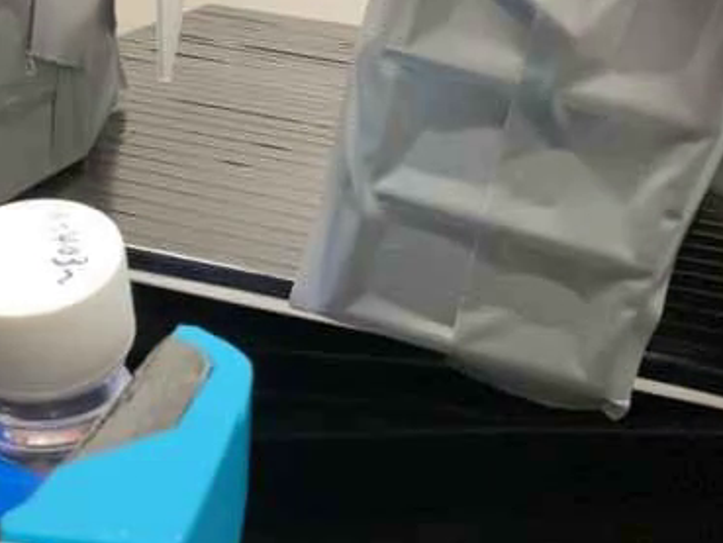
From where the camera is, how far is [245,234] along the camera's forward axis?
0.979 feet

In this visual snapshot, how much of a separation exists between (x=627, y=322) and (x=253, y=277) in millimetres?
112

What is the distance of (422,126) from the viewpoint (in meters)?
0.212

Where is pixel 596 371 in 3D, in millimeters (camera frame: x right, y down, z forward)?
(60, 26, 230)

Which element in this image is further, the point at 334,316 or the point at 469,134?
the point at 334,316

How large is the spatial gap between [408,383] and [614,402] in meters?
0.246

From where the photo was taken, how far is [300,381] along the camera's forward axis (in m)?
0.465

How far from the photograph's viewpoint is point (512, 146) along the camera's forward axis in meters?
0.210

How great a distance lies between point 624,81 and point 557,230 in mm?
38

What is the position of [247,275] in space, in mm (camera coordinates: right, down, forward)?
(-36, 1, 271)

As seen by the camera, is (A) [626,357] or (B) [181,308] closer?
(A) [626,357]

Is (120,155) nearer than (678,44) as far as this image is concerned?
No

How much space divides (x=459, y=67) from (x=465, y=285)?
0.186ft

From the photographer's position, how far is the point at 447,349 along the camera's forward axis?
0.779 ft

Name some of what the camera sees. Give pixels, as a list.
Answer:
- bottle (34,293)

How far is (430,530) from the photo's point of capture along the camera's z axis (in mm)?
392

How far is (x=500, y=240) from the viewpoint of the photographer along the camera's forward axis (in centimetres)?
22.1

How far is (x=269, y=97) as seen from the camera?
477 mm
